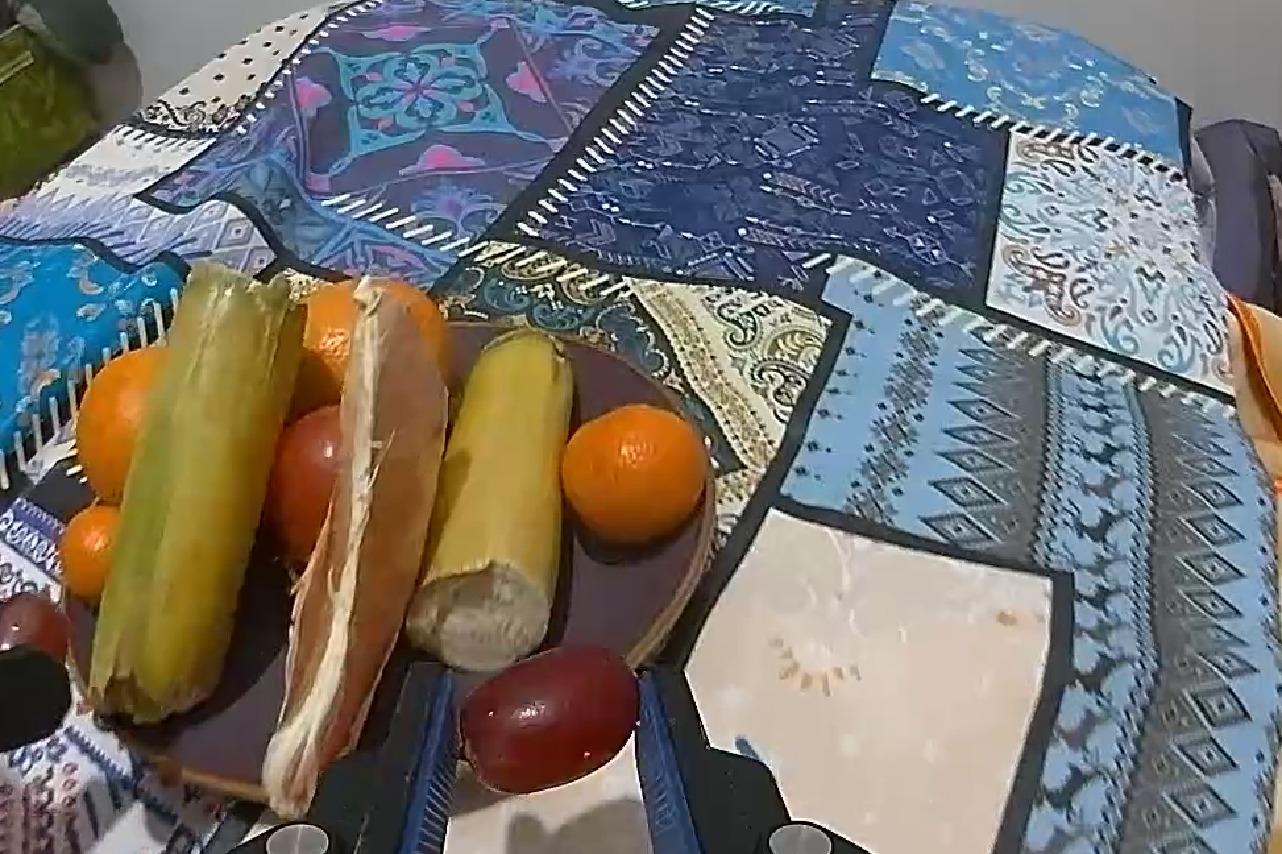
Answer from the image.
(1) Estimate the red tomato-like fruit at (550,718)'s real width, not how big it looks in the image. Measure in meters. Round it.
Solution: Just about 0.02 m.
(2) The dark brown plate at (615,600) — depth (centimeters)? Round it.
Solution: 20 cm or so.
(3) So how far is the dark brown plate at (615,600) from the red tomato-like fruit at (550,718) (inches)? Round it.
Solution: approx 3 in
